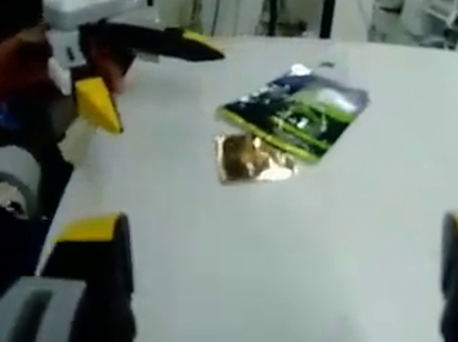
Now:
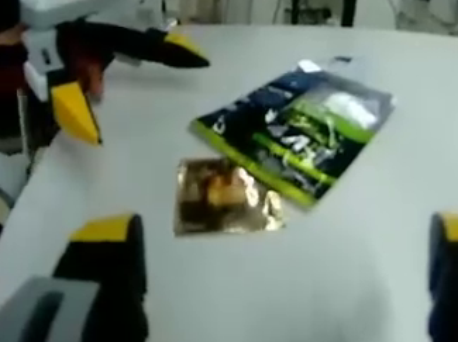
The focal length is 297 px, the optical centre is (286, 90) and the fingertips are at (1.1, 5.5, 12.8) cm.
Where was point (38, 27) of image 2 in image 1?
[62, 27]
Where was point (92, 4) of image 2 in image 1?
[113, 7]
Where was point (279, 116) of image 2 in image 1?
[284, 104]
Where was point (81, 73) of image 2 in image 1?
[102, 69]
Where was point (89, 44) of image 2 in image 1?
[107, 43]
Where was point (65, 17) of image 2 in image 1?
[88, 18]
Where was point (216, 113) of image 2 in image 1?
[234, 102]
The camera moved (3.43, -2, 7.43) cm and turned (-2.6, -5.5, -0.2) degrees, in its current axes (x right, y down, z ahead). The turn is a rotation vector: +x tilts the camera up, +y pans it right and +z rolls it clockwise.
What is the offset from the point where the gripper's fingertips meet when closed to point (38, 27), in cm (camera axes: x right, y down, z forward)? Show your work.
Same point in image 1: (62, 27)
Lens distortion: too large to triangulate
Depth ≈ 17.6 cm
Right of the camera ≈ -20.4 cm
Down from the camera ≈ -5.2 cm
From the fingertips = (right, down, depth) - fingertips = (-20.4, -5.2, 17.6) - (1.1, 5.5, 12.8) = (-21.5, -10.7, 4.8) cm
Between the fingers? no
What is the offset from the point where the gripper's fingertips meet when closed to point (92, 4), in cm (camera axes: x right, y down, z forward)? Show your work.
Same point in image 1: (113, 7)
Lens distortion: too large to triangulate
Depth ≈ 21.6 cm
Right of the camera ≈ -17.4 cm
Down from the camera ≈ -7.7 cm
From the fingertips = (right, down, depth) - fingertips = (-17.4, -7.7, 21.6) - (1.1, 5.5, 12.8) = (-18.5, -13.2, 8.8) cm
Between the fingers? no
